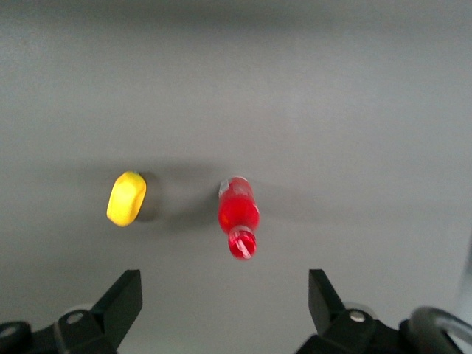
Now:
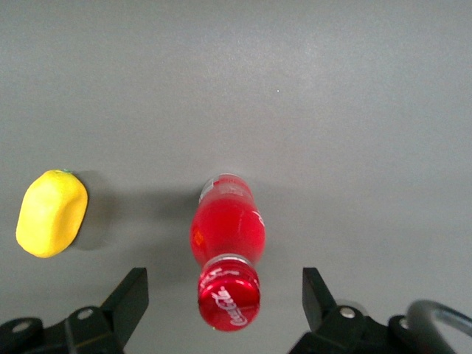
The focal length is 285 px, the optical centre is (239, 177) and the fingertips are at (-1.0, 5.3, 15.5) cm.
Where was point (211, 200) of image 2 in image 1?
[229, 198]
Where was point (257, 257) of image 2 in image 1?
[254, 229]
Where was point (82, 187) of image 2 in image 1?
[144, 182]
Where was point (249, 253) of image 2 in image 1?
[252, 227]
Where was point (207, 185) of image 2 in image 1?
[224, 184]
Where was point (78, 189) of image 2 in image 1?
[142, 184]
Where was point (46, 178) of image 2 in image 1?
[126, 178]
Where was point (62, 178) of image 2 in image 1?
[135, 177]
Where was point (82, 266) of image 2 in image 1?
[141, 233]
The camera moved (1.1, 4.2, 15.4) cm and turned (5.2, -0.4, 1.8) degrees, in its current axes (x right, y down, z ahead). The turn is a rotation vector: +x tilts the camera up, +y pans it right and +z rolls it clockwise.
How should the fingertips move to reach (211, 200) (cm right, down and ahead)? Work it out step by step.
In image 1: (229, 198)
Lens distortion: small, but the point shifts too little to triangulate reliably
Depth by eye: about 19.6 cm
Right of the camera = (x - centre x) * depth / focal length = (211 - 239) * 19.6 / 285 = -1.9 cm
Down from the camera = (y - centre y) * depth / focal length = (200 - 177) * 19.6 / 285 = 1.6 cm
From the fingertips = (right, down, depth) - fingertips = (-1.9, 1.6, 19.6) - (-1.0, 5.3, 15.5) = (-0.9, -3.7, 4.1) cm
Would closing now pinch that exact spot? no
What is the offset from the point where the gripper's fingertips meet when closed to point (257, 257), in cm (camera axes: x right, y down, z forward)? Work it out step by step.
In image 1: (254, 229)
Lens distortion: small
Without the rotation = (254, 229) rotated by (-5.2, 0.4, -1.8) degrees = (258, 256)
Shift in x = 258 - 257 = 1 px, too small to triangulate
Depth by eye: about 16.3 cm
Right of the camera = (x - centre x) * depth / focal length = (257 - 239) * 16.3 / 285 = 1.0 cm
Down from the camera = (y - centre y) * depth / focal length = (257 - 177) * 16.3 / 285 = 4.6 cm
From the fingertips = (right, down, depth) - fingertips = (1.0, 4.6, 16.3) - (-1.0, 5.3, 15.5) = (2.0, -0.7, 0.8) cm
Would closing now pinch that exact spot? maybe
